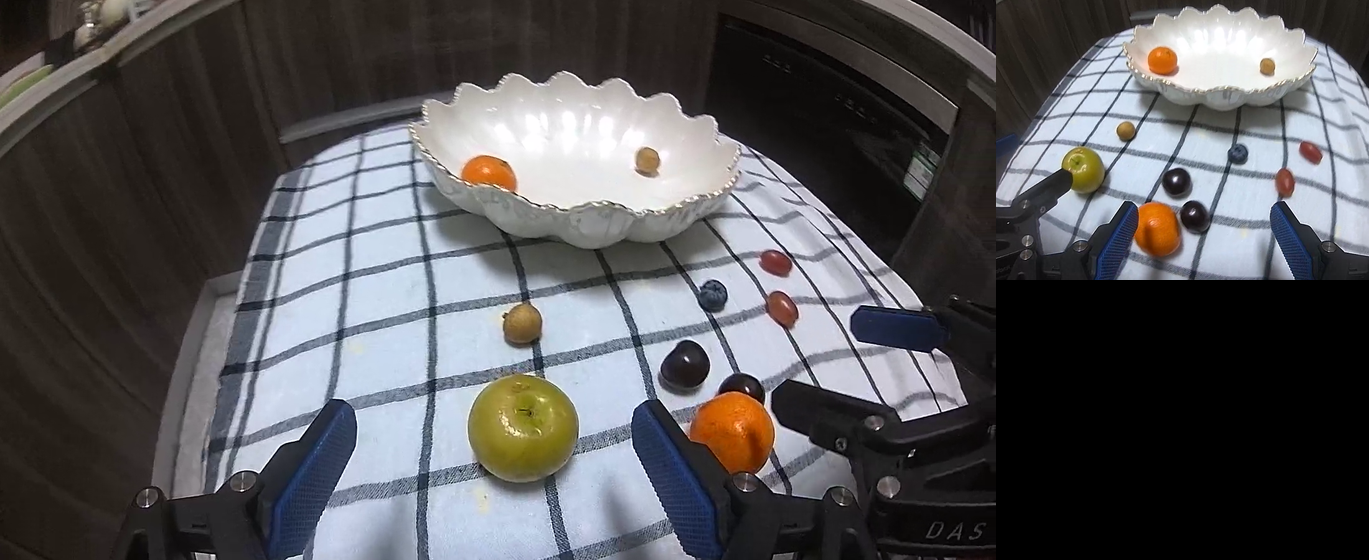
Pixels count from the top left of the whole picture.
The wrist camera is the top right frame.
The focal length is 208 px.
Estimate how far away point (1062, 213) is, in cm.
18.0
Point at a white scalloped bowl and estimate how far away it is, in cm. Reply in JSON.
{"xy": [1167, 89], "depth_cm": 21.0}
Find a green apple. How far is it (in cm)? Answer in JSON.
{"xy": [1084, 169], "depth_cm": 17.4}
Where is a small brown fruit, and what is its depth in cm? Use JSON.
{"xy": [1126, 130], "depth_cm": 23.2}
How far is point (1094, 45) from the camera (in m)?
0.395
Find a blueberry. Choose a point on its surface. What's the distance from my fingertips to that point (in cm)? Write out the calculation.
Where the fingertips would meet: at (1206, 203), depth: about 12.9 cm
Blueberry: at (1237, 154), depth: about 21.2 cm
Ahead = object depth - fingertip depth = 21.2 - 12.9 = 8.3 cm
Right of the fingertips: about 3.3 cm
Down from the fingertips: about -2.8 cm
Straight-line distance = sqrt(ahead^2 + right^2 + down^2) = sqrt(8.3^2 + 3.3^2 + (-2.8)^2) = 9.4 cm
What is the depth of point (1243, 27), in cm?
35.5
